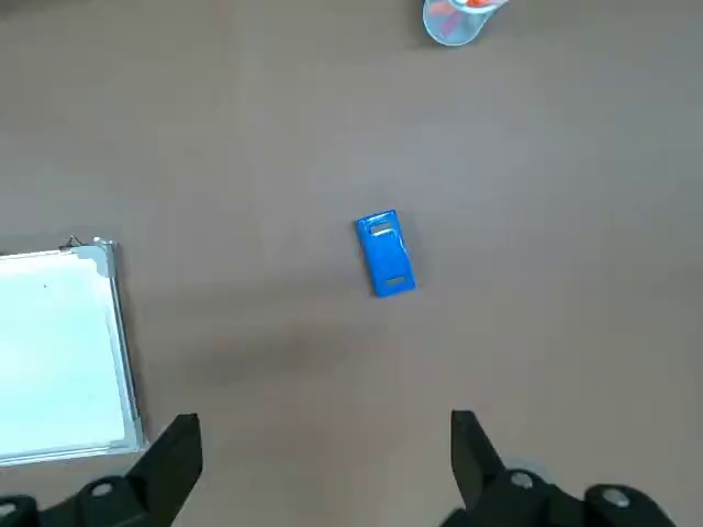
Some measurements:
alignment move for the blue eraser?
41 millimeters right and 53 millimeters up

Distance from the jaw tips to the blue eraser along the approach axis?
405 millimeters

